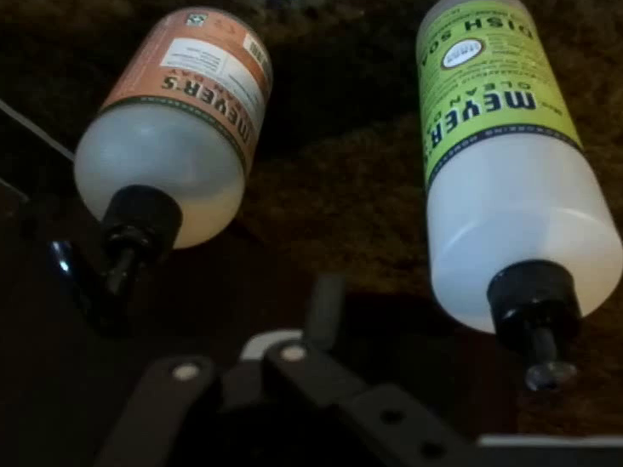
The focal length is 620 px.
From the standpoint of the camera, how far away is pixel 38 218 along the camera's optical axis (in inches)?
11.91

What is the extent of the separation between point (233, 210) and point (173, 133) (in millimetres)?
41

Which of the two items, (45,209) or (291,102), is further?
(291,102)

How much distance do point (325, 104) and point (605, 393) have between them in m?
0.374

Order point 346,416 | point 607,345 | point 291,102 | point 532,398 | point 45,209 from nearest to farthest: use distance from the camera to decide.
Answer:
point 346,416
point 45,209
point 291,102
point 607,345
point 532,398

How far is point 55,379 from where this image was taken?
256mm

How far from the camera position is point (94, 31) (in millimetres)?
344

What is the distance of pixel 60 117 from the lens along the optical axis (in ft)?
1.256

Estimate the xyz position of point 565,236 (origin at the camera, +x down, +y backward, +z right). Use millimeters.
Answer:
(1, -182, 77)

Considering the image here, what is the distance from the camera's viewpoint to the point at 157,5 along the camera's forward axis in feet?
1.084

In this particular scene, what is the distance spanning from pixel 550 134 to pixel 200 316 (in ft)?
0.604

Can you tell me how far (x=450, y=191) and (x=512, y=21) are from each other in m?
0.113

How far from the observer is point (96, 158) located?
0.251 metres

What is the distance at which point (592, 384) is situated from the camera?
52.2 cm

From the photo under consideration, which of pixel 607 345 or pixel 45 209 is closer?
pixel 45 209

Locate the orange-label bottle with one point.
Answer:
(181, 119)

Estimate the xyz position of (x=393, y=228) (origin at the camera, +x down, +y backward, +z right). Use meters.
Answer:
(-0.003, -0.420, 0.056)

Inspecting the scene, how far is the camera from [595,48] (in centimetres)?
32.0
